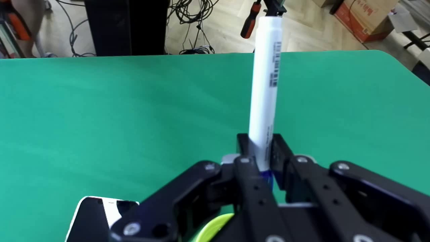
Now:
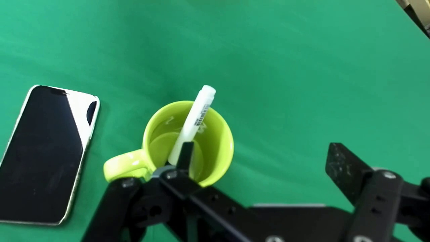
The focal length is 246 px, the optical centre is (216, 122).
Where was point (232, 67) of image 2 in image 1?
hidden
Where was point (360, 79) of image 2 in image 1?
[390, 151]
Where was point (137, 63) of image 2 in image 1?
[174, 162]
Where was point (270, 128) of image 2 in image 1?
hidden
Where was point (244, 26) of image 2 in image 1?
hidden
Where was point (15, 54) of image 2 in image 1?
[68, 167]
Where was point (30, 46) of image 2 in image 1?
[81, 157]
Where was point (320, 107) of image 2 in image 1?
hidden
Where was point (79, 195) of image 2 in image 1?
out of view
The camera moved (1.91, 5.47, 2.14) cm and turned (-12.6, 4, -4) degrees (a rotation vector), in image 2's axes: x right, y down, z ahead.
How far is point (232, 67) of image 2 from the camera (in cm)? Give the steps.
Same point in image 1: hidden, so can't triangulate
Estimated depth ≈ 39.2 cm
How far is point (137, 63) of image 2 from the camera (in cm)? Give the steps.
Same point in image 1: (174, 162)
Lens distortion: small
With the camera's turn undone = (174, 162) rotated by (12.6, -4, 4) degrees = (156, 104)
Disparity in y = 104 − 63 = 41 px
Pixels from centre = 104 − 122 = -18 px
Depth = (focal length × move down − pixels from centre × move ahead) / disparity = (246 × 5.47 − (-18) × 2.14) / 41 = (1345.62 − (-38.52)) / 41 = 1384.14 / 41 = 33.8 cm
